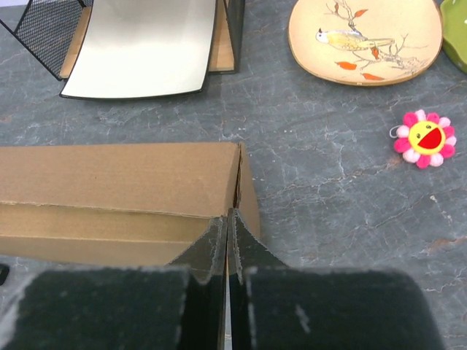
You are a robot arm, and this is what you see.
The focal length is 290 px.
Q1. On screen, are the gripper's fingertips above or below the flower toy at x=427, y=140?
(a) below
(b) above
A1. a

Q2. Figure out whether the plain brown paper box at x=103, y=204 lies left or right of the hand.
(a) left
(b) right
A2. a

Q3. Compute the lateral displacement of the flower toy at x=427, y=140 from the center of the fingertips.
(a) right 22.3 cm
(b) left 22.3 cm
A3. a

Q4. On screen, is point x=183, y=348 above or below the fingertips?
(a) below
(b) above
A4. a

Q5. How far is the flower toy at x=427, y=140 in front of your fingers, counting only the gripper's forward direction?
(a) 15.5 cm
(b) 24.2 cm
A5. a

